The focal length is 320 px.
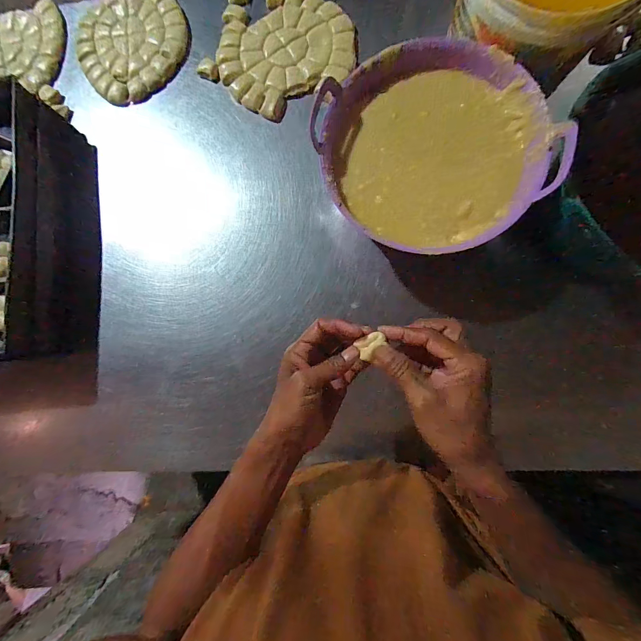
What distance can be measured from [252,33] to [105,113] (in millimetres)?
297

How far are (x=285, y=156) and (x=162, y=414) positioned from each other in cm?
48.7

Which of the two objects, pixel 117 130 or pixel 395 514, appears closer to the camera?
pixel 395 514

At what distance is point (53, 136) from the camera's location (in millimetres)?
511

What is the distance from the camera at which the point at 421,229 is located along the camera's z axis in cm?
43.8

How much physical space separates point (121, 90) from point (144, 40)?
0.10 meters

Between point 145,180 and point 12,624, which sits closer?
point 145,180

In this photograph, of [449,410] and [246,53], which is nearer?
[449,410]

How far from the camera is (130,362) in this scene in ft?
1.72

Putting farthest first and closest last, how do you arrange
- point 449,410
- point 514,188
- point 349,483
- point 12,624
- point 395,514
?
point 12,624, point 514,188, point 349,483, point 395,514, point 449,410

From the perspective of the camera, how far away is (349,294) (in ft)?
1.73

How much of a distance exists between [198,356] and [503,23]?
1.983ft

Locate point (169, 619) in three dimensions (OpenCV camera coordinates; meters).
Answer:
(-0.138, 0.272, 0.293)

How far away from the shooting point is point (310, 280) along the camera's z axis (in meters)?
0.53

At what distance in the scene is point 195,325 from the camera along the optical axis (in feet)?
1.72

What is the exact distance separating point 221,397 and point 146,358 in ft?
0.45

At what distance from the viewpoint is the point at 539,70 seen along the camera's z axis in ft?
1.33

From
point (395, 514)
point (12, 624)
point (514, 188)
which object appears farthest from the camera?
point (12, 624)

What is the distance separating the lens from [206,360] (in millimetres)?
532

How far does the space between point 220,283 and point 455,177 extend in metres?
0.38

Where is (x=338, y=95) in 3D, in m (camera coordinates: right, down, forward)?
(0.022, -0.298, 0.426)

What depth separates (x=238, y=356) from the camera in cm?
53.9

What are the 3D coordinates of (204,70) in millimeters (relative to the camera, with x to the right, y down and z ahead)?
(-207, -442, 556)
